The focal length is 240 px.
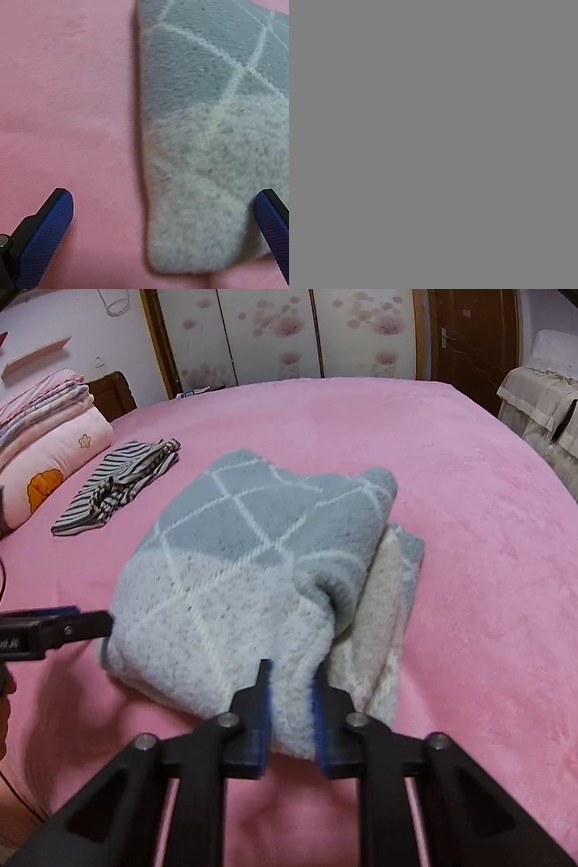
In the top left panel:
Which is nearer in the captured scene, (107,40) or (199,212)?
(199,212)

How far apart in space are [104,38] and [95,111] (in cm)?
7.3

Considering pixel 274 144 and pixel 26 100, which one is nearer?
pixel 274 144

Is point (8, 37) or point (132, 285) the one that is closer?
point (132, 285)

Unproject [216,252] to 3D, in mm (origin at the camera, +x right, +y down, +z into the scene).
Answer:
(36, 56, 111)

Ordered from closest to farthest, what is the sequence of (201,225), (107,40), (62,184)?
(201,225), (62,184), (107,40)

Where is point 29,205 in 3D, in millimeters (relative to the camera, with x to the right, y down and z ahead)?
(-69, 37, 130)

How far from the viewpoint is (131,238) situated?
13.6 cm

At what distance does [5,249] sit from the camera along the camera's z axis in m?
0.068

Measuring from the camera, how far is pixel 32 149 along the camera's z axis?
143 millimetres

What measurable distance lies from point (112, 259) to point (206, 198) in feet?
0.213

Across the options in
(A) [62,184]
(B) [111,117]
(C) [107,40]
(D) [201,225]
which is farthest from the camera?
(C) [107,40]

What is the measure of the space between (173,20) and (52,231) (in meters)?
0.141

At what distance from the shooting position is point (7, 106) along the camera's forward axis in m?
0.148

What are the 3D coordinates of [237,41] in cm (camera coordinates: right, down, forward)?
(5.8, -6.4, 13.5)

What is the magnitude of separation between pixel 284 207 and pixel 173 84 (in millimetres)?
86

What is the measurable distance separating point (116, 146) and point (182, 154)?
0.051m

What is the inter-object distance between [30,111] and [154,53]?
0.091 metres

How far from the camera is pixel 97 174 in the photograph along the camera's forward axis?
147 mm

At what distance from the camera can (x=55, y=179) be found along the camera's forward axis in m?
0.140

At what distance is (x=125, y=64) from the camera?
18.6cm

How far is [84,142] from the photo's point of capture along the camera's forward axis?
15.3 centimetres

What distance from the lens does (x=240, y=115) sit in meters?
0.118
